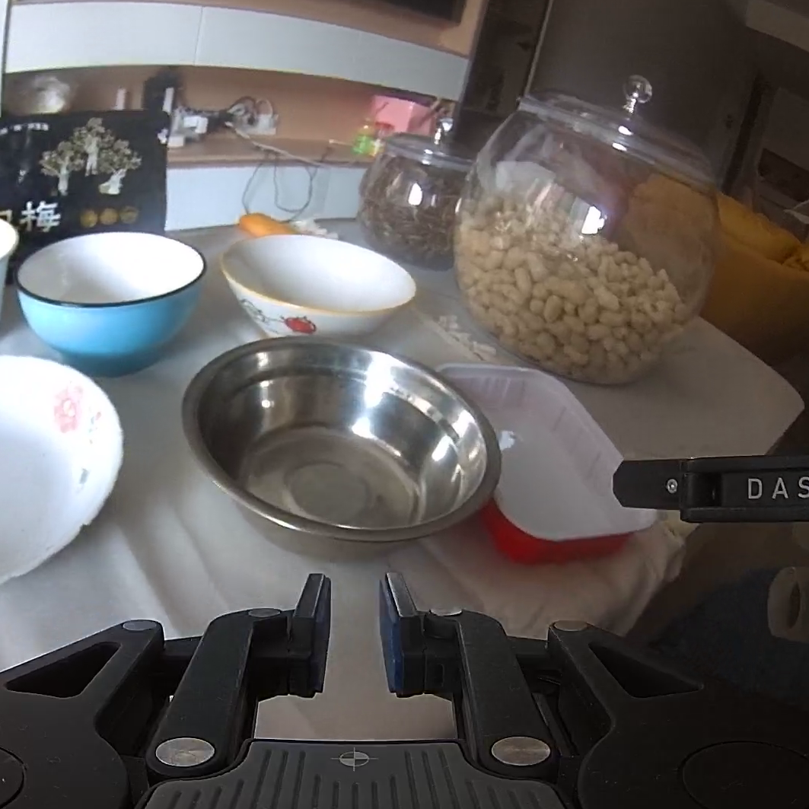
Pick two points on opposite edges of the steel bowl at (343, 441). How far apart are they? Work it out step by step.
Real size: about 17.0 cm
Edges: (181, 409), (499, 473)
Size in the image = sqrt((499 - 181)^2 + (473 - 409)^2) = 324 px
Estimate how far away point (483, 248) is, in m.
0.49
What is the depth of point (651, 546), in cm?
34.9
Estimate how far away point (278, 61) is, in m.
1.53
